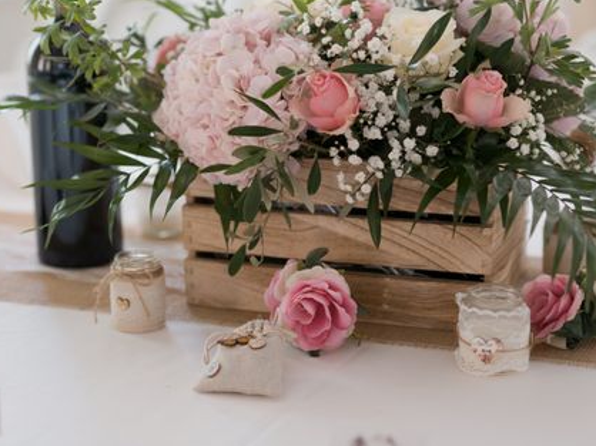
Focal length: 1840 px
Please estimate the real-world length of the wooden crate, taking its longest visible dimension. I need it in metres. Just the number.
0.27
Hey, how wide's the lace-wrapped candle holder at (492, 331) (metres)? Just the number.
0.06
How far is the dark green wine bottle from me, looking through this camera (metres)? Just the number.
1.68
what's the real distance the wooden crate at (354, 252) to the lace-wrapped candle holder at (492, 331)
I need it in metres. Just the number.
0.15
